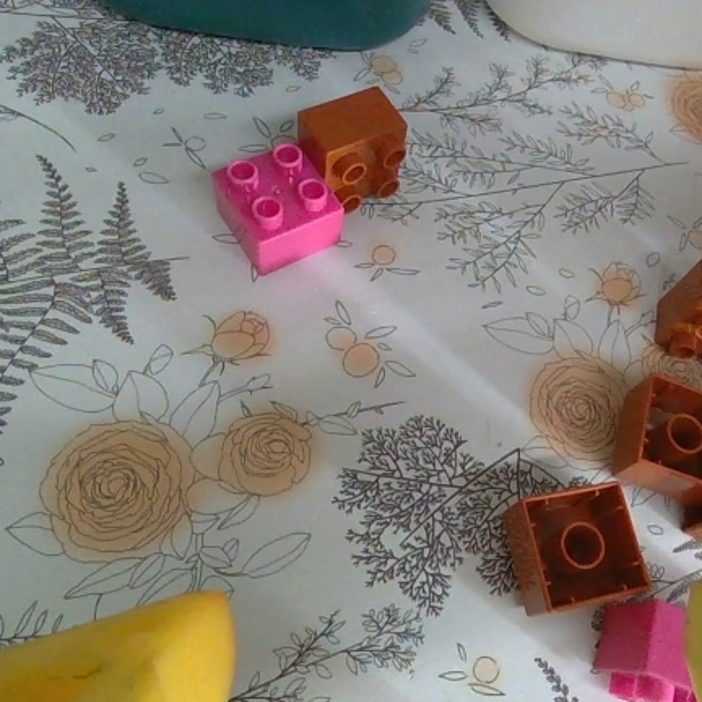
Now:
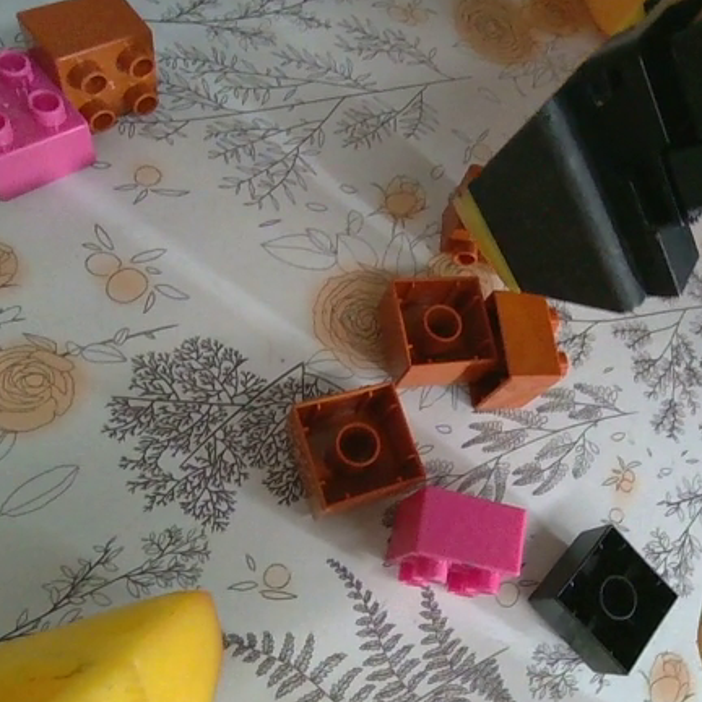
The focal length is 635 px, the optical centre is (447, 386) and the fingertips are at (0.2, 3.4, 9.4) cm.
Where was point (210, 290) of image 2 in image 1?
[434, 369]
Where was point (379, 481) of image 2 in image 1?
[601, 586]
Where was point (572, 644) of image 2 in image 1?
out of view
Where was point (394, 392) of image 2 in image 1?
[620, 493]
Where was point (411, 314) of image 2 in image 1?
[657, 414]
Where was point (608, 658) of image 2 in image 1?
out of view
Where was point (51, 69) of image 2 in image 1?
[319, 159]
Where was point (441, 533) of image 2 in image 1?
[670, 654]
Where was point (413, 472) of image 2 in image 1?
[637, 580]
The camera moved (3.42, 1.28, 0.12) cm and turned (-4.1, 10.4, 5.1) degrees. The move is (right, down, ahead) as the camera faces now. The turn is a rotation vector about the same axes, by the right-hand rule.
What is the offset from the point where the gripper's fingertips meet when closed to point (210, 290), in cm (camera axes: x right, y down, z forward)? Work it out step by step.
Same point in image 1: (434, 369)
Lens distortion: small
With the camera's turn undone = (434, 369) rotated by (4.1, -10.4, -5.1) degrees = (313, 329)
Disparity in x = 313 - 210 = 103 px
Pixels from centre = 313 - 447 = -134 px
Depth = (focal length × move right - pixels from centre × move ahead) / disparity = (635 × 3.42 - (-134) × 0.12) / 103 = (2171.7 - (-16.08)) / 103 = 2187.78 / 103 = 21.2 cm
Right of the camera = (x - centre x) × depth / focal length = (210 - 447) × 21.2 / 635 = -7.9 cm
Down from the camera = (y - centre y) × depth / focal length = (290 - 386) × 21.2 / 635 = -3.2 cm
From the fingertips = (right, down, depth) - fingertips = (-7.9, -3.2, 21.2) - (0.2, 3.4, 9.4) = (-8.1, -6.6, 11.8) cm
Between the fingers? no
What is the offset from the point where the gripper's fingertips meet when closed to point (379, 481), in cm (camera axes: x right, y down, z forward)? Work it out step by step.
Same point in image 1: (601, 586)
Lens distortion: small
With the camera's turn undone = (601, 586) rotated by (4.1, -10.4, -5.1) degrees = (495, 523)
Disparity in x = 495 - 379 = 116 px
Pixels from centre = 495 - 447 = 48 px
Depth = (focal length × move right - pixels from centre × move ahead) / disparity = (635 × 3.42 - 48 × 0.12) / 116 = (2171.7 - 5.76) / 116 = 2165.94 / 116 = 18.7 cm
Right of the camera = (x - centre x) × depth / focal length = (379 - 447) × 18.7 / 635 = -2.0 cm
Down from the camera = (y - centre y) × depth / focal length = (481 - 386) × 18.7 / 635 = 2.8 cm
From the fingertips = (right, down, depth) - fingertips = (-2.0, 2.8, 18.7) - (0.2, 3.4, 9.4) = (-2.2, -0.6, 9.3) cm
Between the fingers? no
